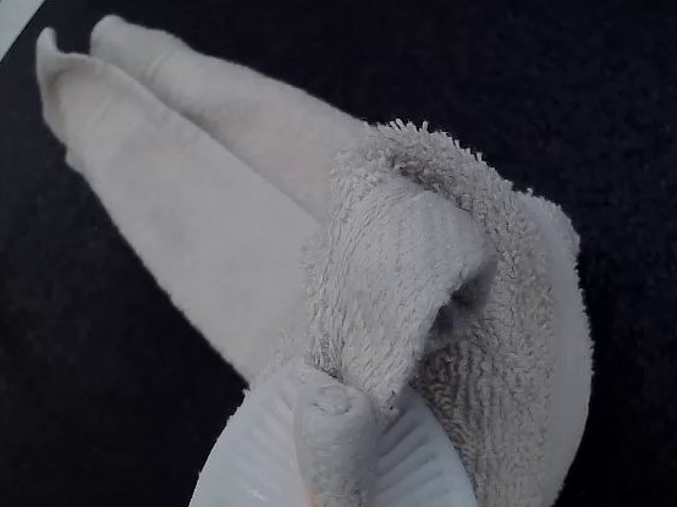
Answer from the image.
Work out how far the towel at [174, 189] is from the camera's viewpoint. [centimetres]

29.1 cm

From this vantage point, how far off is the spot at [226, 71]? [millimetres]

310 mm

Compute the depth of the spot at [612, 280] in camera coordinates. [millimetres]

203 mm

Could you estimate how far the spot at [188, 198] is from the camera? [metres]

0.285 m

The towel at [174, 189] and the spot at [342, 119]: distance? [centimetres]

8.1 cm

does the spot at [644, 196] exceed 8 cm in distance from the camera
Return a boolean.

True

